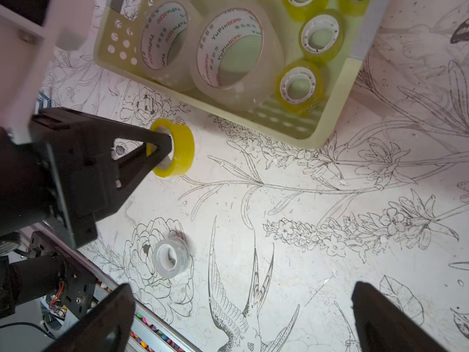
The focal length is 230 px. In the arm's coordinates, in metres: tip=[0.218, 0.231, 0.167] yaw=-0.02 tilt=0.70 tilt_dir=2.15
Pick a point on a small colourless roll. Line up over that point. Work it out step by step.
Small colourless roll: pixel (180, 265)
Where the gripper would land: (311, 235)
Gap right in the image ≈ -0.158 m
Gap up in the image ≈ -0.045 m
Image right, in the arm's axes = (cos(yaw), sin(yaw)) = (cos(-0.02), sin(-0.02)) = (1.000, -0.020)
Image up, in the arm's axes = (-sin(yaw), cos(yaw)) = (0.020, 1.000)
Move = gap right × image right + gap up × image up = -0.158 × (1.000, -0.020) + (-0.045) × (0.020, 1.000) = (-0.159, -0.042) m
New position = tip + move = (0.218, 0.231) + (-0.159, -0.042) = (0.059, 0.189) m
Distance to move = √((-0.159)² + (-0.042)²) = 0.164 m
Lined up before the move (within 0.02 m)? 0.164 ≥ 0.02, so no
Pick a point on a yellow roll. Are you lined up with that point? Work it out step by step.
Yellow roll: pixel (183, 151)
Where the gripper would land: (311, 235)
Gap right in the image ≈ -0.095 m
Gap up in the image ≈ 0.075 m
Image right, in the arm's axes = (cos(yaw), sin(yaw)) = (cos(-0.02), sin(-0.02)) = (1.000, -0.020)
Image up, in the arm's axes = (-sin(yaw), cos(yaw)) = (0.020, 1.000)
Move = gap right × image right + gap up × image up = -0.095 × (1.000, -0.020) + 0.075 × (0.020, 1.000) = (-0.093, 0.077) m
New position = tip + move = (0.218, 0.231) + (-0.093, 0.077) = (0.125, 0.308) m
Distance to move = √((-0.093)² + 0.077²) = 0.121 m
Lined up (within 0.02 m)? 0.121 ≥ 0.02, so no
